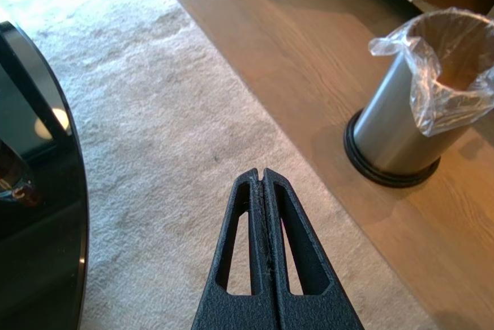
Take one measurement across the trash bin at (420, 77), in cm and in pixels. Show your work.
Real size ~ 20.8 cm
Edge pixels: (382, 38), (468, 126)
Size in the image = sqrt((468 - 382)**2 + (126 - 38)**2) = 123 px
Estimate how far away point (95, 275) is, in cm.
75.0
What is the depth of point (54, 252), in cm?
32.6
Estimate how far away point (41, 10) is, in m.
1.066
